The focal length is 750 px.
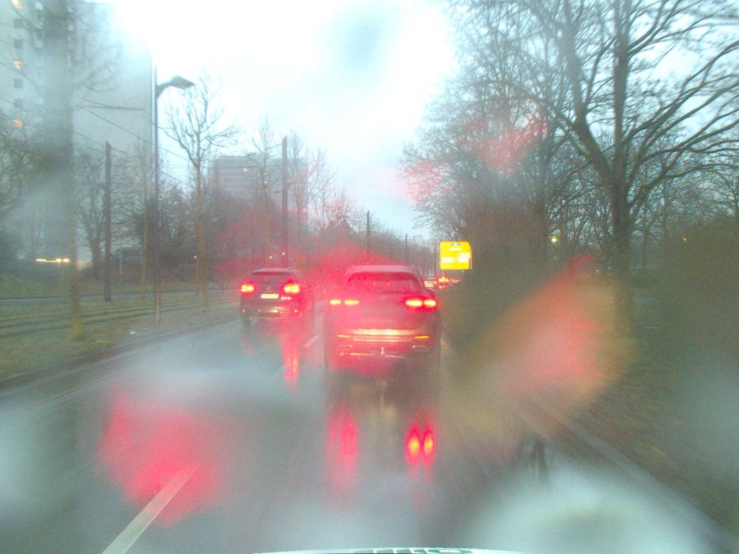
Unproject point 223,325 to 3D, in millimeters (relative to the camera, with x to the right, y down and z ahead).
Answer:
(-4048, 1284, 20767)

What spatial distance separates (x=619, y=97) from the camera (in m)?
17.1

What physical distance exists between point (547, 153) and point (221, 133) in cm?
1113

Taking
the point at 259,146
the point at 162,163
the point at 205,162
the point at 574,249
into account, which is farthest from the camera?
the point at 574,249

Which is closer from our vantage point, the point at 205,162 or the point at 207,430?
the point at 207,430

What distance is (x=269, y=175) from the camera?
35.3 meters

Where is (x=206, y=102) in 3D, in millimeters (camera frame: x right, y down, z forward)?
(-5536, -5665, 25343)

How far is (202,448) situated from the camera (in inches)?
265

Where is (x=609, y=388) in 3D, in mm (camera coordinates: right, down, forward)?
(2902, 1292, 9003)

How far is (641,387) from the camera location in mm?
9192

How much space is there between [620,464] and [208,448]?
3.53 metres

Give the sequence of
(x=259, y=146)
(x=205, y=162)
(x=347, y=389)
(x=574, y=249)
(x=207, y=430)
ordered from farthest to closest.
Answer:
(x=574, y=249) → (x=259, y=146) → (x=205, y=162) → (x=347, y=389) → (x=207, y=430)

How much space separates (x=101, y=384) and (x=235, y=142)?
624 inches

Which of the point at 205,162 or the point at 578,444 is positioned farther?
the point at 205,162

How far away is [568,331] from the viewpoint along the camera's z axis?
18061 mm

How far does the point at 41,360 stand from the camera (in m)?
11.4

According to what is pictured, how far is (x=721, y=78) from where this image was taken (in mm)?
11442

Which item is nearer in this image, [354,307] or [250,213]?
[354,307]

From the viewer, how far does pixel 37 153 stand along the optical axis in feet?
115

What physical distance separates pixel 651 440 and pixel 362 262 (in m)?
5.49

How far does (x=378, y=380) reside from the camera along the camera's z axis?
10809 millimetres

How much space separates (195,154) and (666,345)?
16.7m

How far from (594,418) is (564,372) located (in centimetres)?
342
